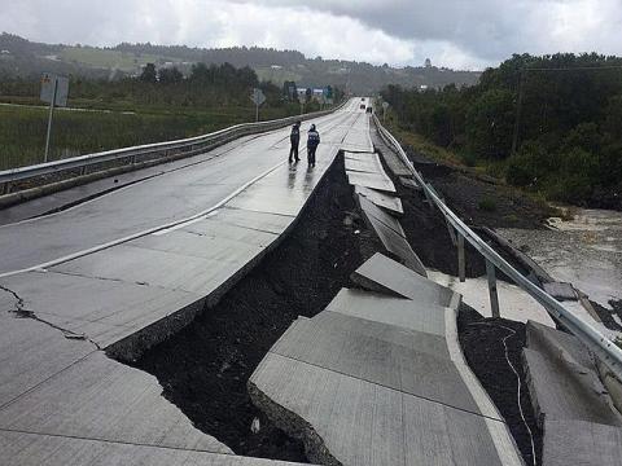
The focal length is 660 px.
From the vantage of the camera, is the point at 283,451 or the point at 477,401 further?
the point at 477,401

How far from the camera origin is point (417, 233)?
1833cm

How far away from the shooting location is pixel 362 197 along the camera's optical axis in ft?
56.5

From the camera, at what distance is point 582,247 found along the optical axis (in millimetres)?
23060

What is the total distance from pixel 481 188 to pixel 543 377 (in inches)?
1165

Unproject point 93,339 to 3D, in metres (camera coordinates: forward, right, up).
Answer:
(5.72, -1.87, -0.92)

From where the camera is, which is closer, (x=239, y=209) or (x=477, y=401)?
(x=477, y=401)

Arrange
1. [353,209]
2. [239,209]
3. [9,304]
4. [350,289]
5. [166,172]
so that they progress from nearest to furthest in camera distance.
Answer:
[9,304], [350,289], [239,209], [353,209], [166,172]

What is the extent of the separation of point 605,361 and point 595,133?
42459mm

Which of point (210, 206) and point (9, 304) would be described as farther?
point (210, 206)

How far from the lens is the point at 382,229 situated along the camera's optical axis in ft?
46.4

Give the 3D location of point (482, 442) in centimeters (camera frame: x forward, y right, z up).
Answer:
(457, 119, -145)

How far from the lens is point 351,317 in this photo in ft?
24.1

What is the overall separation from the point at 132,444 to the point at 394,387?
2.25 metres

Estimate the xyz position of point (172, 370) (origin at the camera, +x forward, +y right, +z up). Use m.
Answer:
(5.84, -1.22, -1.22)

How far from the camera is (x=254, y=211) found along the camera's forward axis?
14234 millimetres

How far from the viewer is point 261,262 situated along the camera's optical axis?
10.0m

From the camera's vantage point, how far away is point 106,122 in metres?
35.3

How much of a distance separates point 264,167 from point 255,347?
57.3ft

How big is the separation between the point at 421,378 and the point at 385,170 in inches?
916

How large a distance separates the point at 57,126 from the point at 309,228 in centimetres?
2105

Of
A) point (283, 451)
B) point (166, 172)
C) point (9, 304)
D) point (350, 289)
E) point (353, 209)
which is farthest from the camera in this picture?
point (166, 172)

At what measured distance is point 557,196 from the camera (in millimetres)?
36154
